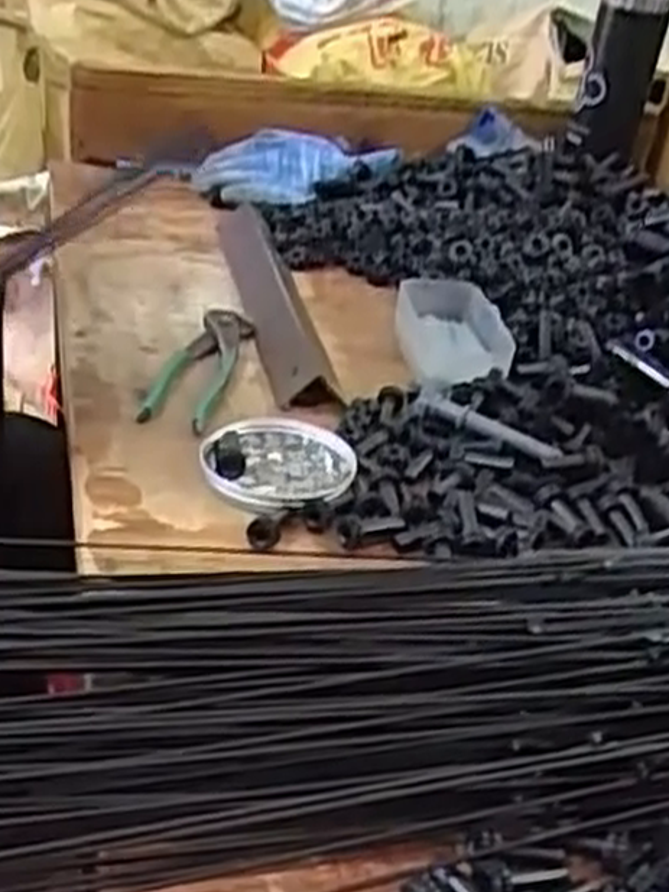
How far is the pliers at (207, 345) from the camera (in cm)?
77.9
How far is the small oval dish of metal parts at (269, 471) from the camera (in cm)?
67.7
